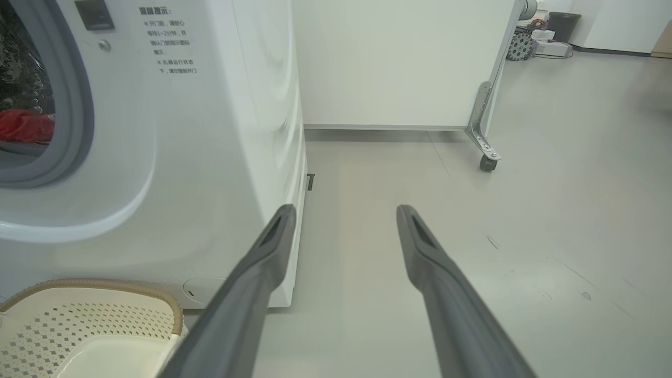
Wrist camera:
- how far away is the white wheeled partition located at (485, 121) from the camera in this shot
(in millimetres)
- Roughly 866 mm from the viewpoint.
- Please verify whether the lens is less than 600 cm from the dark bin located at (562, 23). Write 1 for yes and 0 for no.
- 1
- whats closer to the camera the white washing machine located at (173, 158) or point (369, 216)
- The white washing machine located at (173, 158) is in front.
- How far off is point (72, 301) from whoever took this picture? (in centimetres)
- 37.1 cm or so.
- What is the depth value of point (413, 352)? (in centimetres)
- Roughly 42.1 cm from the viewpoint.
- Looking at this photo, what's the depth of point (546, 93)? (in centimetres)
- I'd estimate 139.7 cm.
